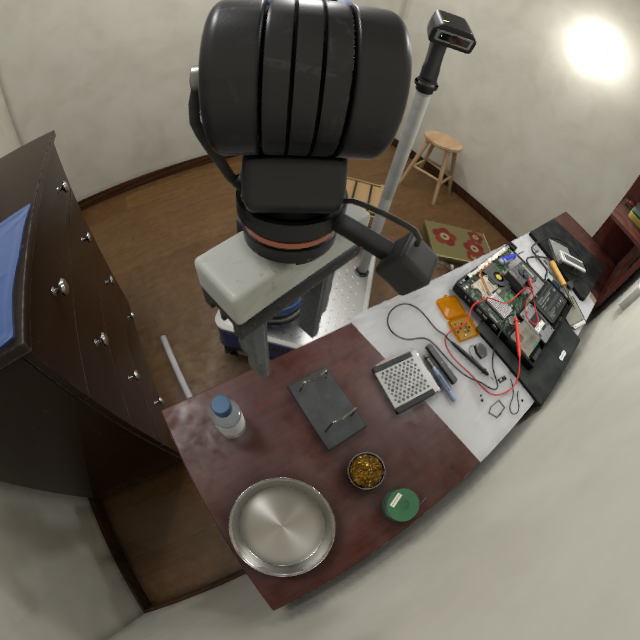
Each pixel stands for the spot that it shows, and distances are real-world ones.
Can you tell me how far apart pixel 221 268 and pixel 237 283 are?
0.054 feet

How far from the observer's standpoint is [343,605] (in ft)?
0.99

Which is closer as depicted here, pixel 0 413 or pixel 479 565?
pixel 479 565

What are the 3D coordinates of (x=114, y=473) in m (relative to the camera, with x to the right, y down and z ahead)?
(-0.648, 0.484, 0.775)

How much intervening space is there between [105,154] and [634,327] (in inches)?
101.49

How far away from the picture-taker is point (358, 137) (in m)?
0.12

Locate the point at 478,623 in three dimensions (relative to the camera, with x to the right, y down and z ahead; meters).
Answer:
(0.120, 0.230, 0.140)

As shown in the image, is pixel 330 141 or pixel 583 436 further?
pixel 583 436

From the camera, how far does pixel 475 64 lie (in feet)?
5.04

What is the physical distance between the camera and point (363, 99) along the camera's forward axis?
0.10 metres

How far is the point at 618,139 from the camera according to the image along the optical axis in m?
1.02

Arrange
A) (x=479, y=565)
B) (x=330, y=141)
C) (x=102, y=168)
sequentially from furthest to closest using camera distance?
(x=102, y=168) > (x=479, y=565) > (x=330, y=141)

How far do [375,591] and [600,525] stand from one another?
290 millimetres

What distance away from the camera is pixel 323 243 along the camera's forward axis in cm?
19.3

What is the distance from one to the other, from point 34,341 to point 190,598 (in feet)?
3.22

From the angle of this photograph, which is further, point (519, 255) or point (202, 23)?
point (202, 23)

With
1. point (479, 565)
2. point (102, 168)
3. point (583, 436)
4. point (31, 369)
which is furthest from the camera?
point (102, 168)

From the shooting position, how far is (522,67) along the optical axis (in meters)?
1.28

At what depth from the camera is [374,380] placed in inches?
22.09

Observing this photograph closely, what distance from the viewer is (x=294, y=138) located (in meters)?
0.12

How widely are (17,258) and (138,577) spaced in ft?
3.81

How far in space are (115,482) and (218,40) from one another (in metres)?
1.21

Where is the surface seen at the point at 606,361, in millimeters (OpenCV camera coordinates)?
(546, 79, 428)
